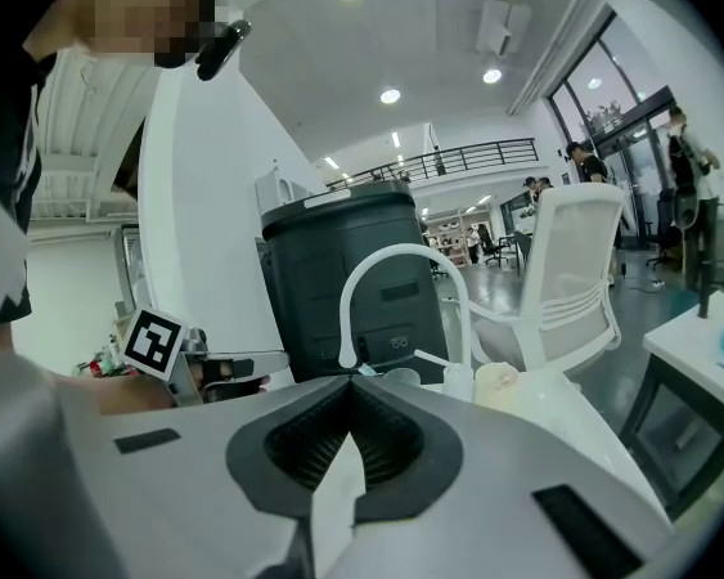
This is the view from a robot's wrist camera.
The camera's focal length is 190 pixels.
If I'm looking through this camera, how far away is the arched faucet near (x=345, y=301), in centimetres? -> roughly 29.1 cm
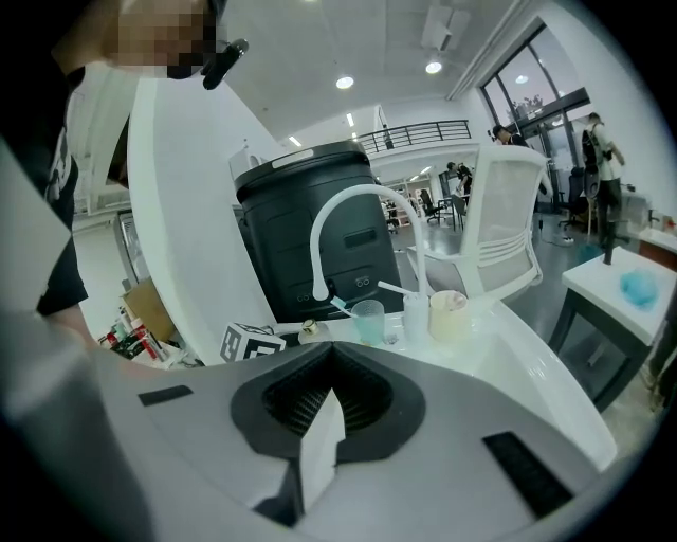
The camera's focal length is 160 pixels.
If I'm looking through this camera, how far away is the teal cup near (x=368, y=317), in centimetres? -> roughly 35.4 cm
